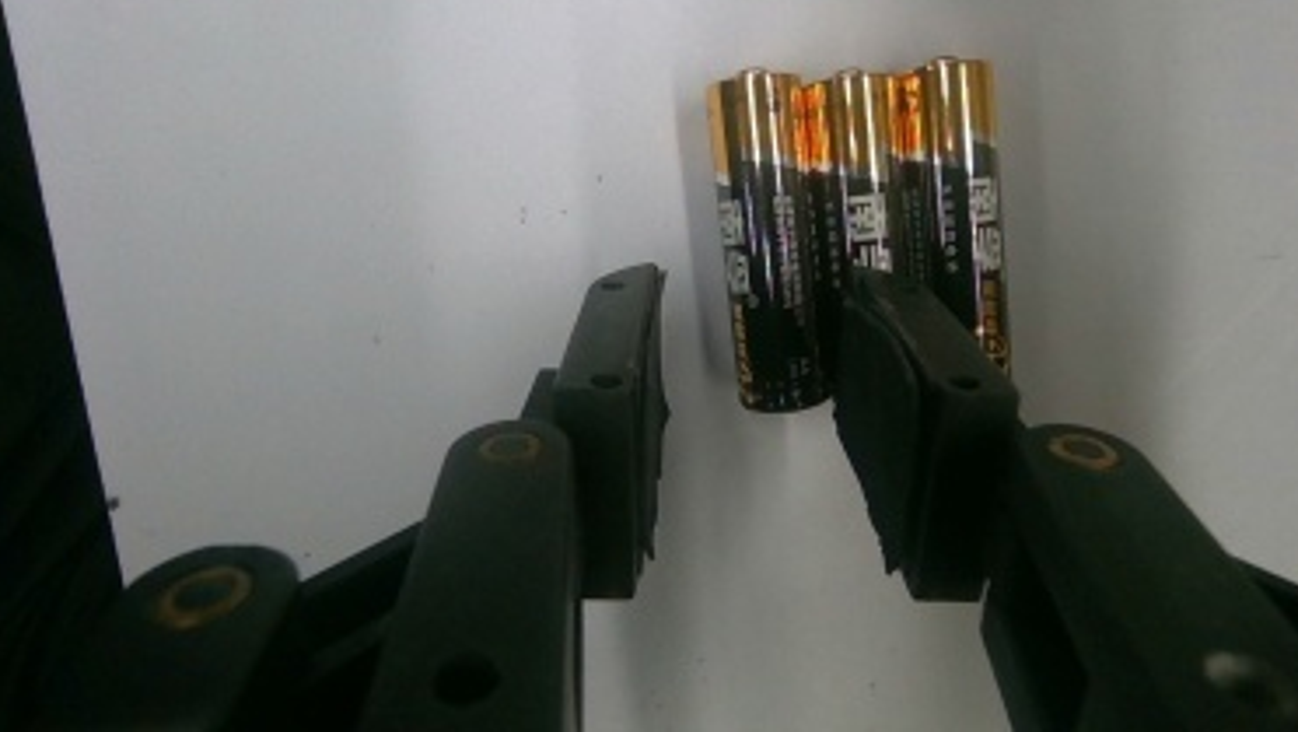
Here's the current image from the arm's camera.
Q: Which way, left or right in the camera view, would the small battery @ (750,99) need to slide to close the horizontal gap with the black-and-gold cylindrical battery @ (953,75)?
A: Right.
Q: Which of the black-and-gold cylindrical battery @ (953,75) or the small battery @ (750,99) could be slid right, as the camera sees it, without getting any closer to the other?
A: The black-and-gold cylindrical battery.
